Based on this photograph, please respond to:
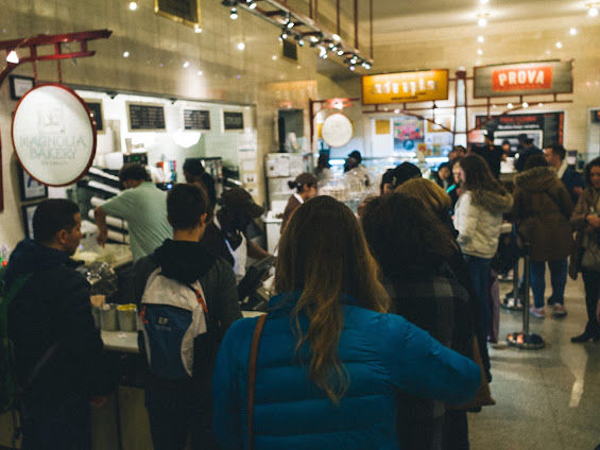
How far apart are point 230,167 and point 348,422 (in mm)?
7465

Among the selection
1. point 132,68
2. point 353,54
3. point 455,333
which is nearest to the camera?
point 455,333

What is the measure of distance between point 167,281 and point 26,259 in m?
0.69

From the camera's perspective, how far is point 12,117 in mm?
3824

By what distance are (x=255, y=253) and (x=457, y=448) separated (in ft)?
6.87

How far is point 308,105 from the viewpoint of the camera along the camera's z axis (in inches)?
407

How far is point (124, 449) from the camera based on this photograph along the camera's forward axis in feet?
10.6

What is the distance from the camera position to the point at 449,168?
8466mm

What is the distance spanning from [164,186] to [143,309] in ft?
13.6

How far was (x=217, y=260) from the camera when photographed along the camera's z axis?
255 cm

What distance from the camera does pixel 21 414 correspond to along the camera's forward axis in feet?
8.76

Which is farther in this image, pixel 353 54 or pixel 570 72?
pixel 570 72

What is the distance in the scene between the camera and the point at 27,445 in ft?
8.97

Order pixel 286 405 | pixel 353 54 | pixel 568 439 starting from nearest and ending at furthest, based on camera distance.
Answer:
pixel 286 405 < pixel 568 439 < pixel 353 54

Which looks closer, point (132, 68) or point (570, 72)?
point (132, 68)

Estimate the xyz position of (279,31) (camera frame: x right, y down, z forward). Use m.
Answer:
(-0.32, -3.08, 9.11)

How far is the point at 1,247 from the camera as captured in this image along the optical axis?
4.08 metres

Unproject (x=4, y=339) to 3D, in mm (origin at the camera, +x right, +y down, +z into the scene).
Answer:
(-1352, 523, 2605)

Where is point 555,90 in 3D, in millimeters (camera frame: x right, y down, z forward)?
(5052, -2653, 11445)

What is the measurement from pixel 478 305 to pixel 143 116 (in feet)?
16.6

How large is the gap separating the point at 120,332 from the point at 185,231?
3.60 ft

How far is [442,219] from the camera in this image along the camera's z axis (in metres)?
3.25

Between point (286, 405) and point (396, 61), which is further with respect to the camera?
point (396, 61)
